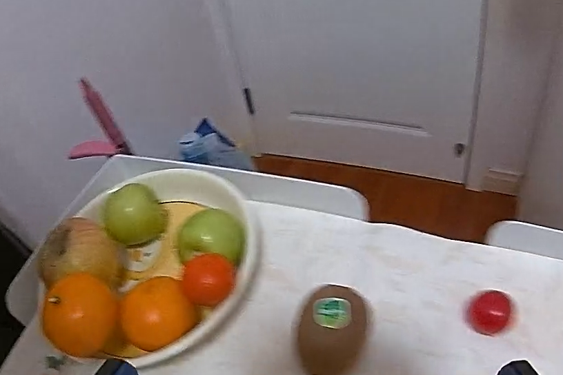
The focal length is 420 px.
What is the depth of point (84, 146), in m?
0.568
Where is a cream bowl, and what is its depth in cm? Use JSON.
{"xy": [248, 265], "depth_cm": 29.9}
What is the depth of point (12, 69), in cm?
61.5
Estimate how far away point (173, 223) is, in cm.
37.3
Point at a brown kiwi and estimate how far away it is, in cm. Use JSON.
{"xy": [332, 331], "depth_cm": 25.7}
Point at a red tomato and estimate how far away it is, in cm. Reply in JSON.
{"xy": [490, 311], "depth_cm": 26.4}
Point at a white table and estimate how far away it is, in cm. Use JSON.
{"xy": [553, 236], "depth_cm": 28.2}
